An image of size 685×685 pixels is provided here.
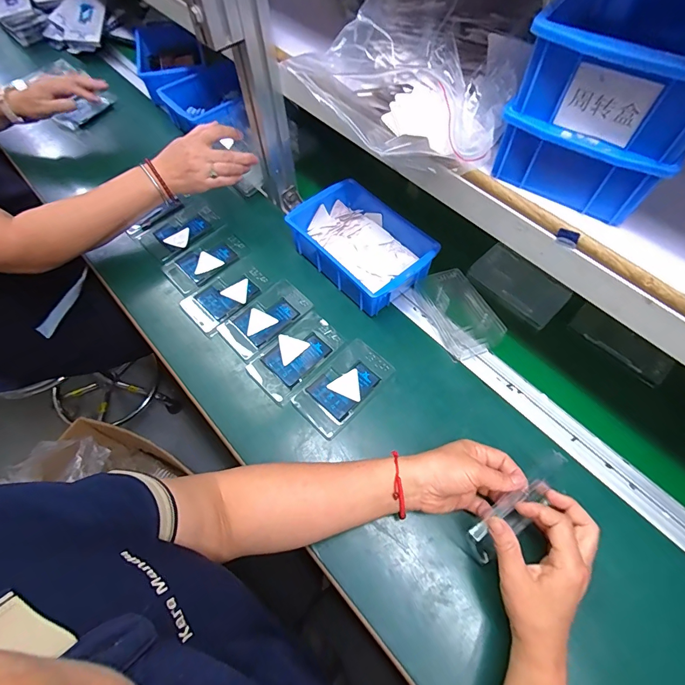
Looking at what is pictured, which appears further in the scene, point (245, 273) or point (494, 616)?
point (245, 273)

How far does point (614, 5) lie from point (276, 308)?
48.5cm

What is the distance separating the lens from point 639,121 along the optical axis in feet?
0.872

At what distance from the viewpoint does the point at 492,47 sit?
13.62 inches

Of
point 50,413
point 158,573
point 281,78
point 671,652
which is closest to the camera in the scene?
point 158,573

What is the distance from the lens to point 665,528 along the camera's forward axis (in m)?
0.431

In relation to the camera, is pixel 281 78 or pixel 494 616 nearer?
pixel 494 616

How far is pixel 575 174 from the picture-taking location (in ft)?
1.040

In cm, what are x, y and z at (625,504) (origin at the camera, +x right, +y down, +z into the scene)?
(33.1, 18.9, 44.9)

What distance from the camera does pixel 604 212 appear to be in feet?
1.072

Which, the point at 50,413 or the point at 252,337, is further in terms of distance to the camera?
the point at 50,413

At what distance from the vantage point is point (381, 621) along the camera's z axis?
1.290ft

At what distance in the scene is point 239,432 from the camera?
1.611ft

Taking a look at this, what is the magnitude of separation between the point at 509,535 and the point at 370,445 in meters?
0.186

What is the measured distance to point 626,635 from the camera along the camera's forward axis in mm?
406

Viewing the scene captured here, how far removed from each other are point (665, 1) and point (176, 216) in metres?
0.660

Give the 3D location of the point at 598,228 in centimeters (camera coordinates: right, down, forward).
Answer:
(22.0, -9.7, 33.0)

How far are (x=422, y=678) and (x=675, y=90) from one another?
20.44 inches

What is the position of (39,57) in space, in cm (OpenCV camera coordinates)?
(-73.3, -68.9, 93.1)

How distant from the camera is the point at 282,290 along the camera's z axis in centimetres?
57.6

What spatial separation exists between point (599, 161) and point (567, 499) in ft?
1.024

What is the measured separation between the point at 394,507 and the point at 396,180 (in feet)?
2.418

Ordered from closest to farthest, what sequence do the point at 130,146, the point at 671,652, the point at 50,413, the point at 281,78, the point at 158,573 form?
the point at 158,573 < the point at 671,652 < the point at 281,78 < the point at 130,146 < the point at 50,413
